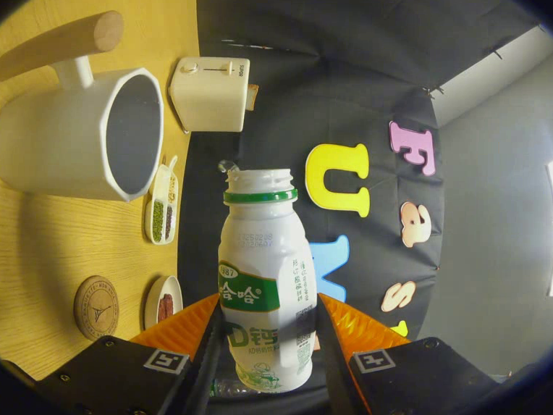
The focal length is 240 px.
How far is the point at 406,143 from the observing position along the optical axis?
1.056 m

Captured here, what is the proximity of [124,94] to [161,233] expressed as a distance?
368mm

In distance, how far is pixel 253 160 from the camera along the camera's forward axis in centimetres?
84.7

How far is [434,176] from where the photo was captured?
3.552ft

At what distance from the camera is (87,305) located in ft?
0.535

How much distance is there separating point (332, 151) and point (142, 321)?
91.8 cm

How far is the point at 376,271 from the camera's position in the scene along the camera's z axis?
2.979ft

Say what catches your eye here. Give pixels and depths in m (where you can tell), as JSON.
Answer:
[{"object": "coaster", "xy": [96, 307], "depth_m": 0.179}, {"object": "white bottle", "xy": [266, 281], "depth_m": 0.102}, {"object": "white cup", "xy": [76, 137]}]

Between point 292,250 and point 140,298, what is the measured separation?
0.353 meters

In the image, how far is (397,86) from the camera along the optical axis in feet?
3.568

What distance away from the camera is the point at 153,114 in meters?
0.142

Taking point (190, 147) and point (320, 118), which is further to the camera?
point (320, 118)

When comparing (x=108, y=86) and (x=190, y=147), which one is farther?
(x=190, y=147)

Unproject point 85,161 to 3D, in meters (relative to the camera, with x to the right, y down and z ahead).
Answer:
(-0.081, -0.022, 0.075)

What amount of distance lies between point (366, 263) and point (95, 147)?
98.4 centimetres

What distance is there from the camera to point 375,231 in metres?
0.931

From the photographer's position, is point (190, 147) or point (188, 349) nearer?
point (188, 349)

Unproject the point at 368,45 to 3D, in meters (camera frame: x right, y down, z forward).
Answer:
(0.464, -0.922, 0.843)
